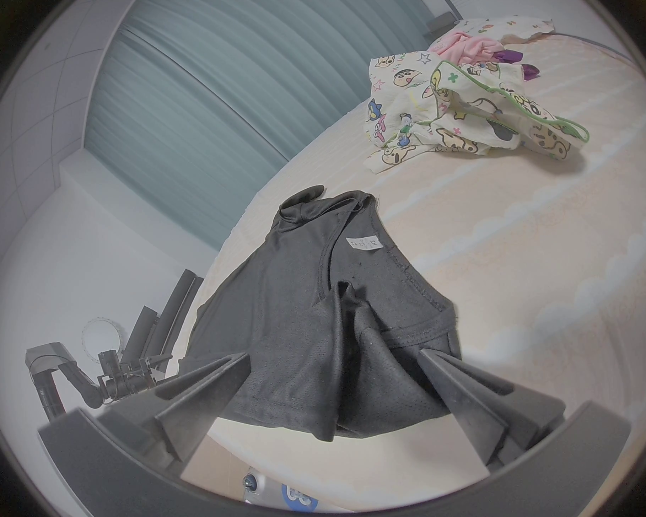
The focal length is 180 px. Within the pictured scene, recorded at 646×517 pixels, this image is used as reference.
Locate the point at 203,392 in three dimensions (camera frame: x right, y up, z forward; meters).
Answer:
(-0.046, -0.051, 0.053)

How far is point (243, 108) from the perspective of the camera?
46.62 inches

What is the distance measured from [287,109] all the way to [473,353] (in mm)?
1692

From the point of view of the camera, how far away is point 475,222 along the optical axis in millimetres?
114

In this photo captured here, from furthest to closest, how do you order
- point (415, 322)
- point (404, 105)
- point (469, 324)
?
point (404, 105)
point (415, 322)
point (469, 324)

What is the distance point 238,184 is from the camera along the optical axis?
1.712 metres

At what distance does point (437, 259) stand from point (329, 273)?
11.1 centimetres

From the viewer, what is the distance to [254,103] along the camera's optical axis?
1.156m

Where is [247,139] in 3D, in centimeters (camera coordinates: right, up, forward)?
(-65.8, 103.7, 137.8)

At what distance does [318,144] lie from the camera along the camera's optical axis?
0.816 m

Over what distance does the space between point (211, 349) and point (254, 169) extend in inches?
66.60

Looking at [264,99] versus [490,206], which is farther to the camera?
[264,99]

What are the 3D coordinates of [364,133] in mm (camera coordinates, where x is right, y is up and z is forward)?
(107, 330, 426)

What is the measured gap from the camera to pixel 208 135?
1332mm

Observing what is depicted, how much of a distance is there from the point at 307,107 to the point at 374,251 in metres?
1.545

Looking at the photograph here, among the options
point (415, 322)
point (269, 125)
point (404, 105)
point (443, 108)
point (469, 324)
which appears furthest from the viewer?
point (269, 125)

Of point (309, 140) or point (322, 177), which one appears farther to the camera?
point (309, 140)

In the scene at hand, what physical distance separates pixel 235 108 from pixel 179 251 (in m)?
1.759

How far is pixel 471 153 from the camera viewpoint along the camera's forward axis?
14.8 cm

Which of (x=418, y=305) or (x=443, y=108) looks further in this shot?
(x=443, y=108)

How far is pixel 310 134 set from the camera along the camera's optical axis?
4.389ft

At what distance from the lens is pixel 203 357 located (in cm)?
30.9

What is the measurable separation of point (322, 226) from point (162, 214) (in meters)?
2.675
